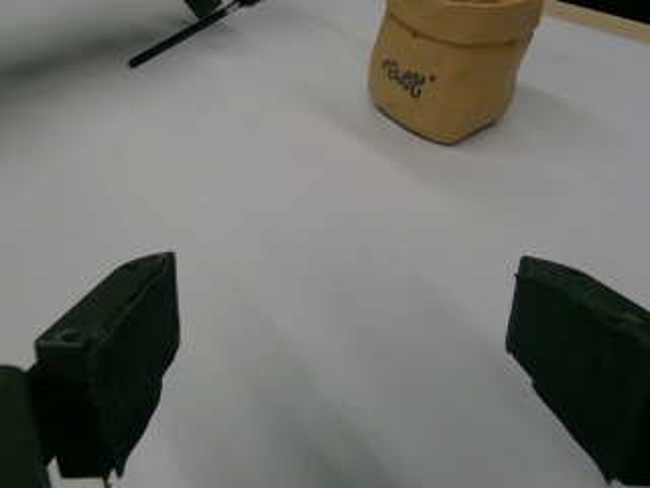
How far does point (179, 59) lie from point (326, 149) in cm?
16.7

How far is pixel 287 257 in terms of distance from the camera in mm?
200

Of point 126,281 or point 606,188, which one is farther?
point 606,188

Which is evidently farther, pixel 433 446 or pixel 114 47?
pixel 114 47

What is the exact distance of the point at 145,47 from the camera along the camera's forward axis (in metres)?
0.35

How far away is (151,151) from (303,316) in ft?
0.49

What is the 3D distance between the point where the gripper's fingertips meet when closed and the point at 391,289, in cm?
7.9

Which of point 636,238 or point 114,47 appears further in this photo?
point 114,47

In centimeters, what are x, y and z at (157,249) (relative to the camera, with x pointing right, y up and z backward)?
(-7.9, -0.2, -20.4)

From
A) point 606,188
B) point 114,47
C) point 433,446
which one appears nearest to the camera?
point 433,446

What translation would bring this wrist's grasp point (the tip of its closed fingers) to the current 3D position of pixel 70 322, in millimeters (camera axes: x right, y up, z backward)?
(-42, -6, 47)

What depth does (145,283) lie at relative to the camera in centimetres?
8.1

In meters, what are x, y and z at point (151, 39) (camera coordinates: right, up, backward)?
(-0.147, 0.173, -0.363)

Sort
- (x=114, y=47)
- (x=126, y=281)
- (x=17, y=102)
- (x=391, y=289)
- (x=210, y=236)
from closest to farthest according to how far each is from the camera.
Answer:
(x=126, y=281) < (x=391, y=289) < (x=210, y=236) < (x=17, y=102) < (x=114, y=47)

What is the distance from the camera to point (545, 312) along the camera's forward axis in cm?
8.8

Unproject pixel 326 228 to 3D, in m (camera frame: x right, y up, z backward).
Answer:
(0.000, 0.007, -0.211)

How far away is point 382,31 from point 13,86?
275 mm

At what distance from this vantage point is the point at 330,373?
16.2 cm

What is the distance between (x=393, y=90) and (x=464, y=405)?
0.17m

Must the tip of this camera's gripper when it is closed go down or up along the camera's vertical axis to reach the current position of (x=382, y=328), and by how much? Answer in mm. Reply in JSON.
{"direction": "down", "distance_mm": 26}

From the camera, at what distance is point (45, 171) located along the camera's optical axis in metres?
0.25

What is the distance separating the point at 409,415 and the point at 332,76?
0.783 ft

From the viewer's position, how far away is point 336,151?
0.826 feet

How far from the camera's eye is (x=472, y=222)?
212 millimetres

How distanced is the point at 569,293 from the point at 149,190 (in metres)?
0.21

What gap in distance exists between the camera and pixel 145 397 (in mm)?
78

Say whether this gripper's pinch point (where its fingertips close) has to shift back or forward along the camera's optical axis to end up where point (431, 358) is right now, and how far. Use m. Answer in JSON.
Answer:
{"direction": "forward", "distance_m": 0.053}
